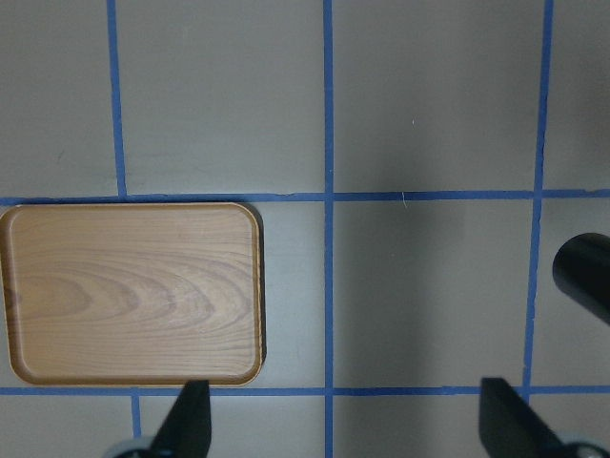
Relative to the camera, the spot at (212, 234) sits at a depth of 524 mm.
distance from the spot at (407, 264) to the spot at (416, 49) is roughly 247 mm
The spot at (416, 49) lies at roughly 496 mm from the camera.
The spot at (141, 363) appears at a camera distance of 545 mm.
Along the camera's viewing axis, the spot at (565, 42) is 492 mm out.
